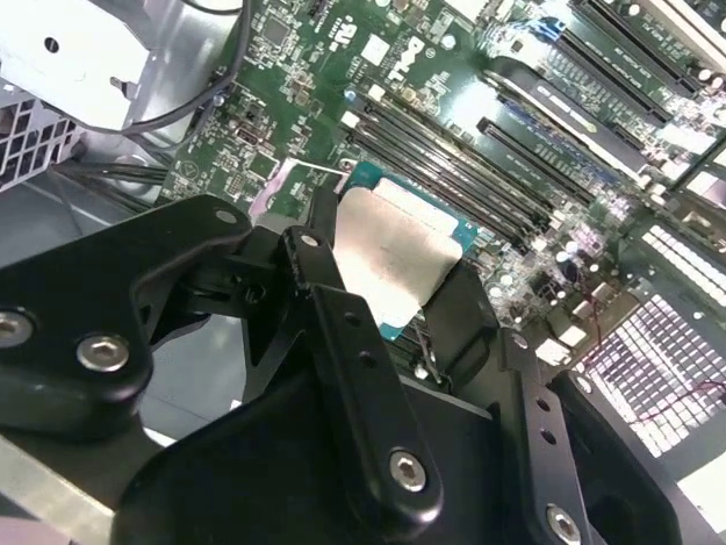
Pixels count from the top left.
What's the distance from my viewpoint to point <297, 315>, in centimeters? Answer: Roughly 9 cm
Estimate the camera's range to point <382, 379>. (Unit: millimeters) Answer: Roughly 76 mm
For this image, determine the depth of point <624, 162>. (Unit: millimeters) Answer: Roughly 224 mm
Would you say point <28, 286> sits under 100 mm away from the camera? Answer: Yep
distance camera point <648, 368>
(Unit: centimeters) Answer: Roughly 28 cm
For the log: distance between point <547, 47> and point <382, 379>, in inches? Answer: Roughly 10 in
